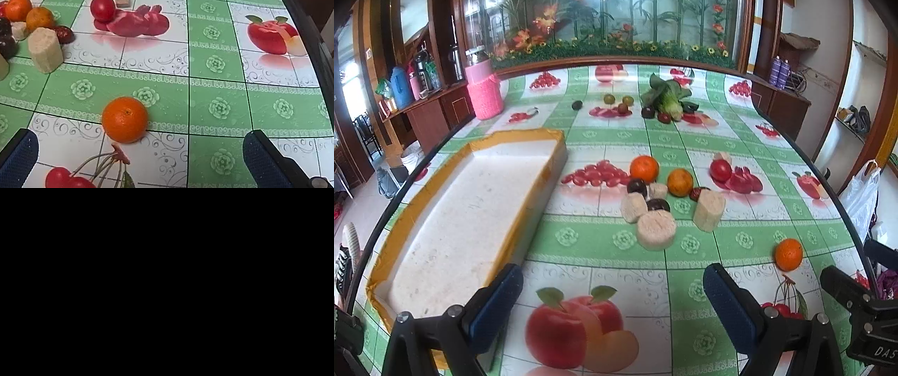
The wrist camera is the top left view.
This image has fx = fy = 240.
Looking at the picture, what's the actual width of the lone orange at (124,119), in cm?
approximately 3.4 cm
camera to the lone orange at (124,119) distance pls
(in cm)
approximately 16.5 cm
